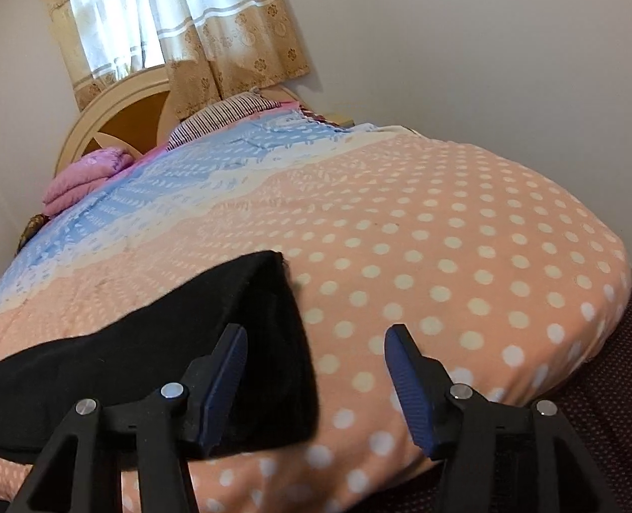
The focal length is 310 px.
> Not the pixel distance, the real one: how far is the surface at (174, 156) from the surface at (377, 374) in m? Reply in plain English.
1.263 m
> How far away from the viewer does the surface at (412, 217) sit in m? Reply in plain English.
It's roughly 0.194 m from the lens.
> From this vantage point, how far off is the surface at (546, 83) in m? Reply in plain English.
0.650 m from the camera.
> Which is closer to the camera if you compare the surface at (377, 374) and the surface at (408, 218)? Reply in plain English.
The surface at (377, 374) is nearer the lens.
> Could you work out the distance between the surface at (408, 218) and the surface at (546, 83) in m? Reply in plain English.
~0.958 m
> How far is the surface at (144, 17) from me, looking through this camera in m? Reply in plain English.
It's 1.219 m away.
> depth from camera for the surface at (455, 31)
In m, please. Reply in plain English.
Estimated at 0.896 m.
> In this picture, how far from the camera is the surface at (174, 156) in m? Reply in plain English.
That's 1.130 m.
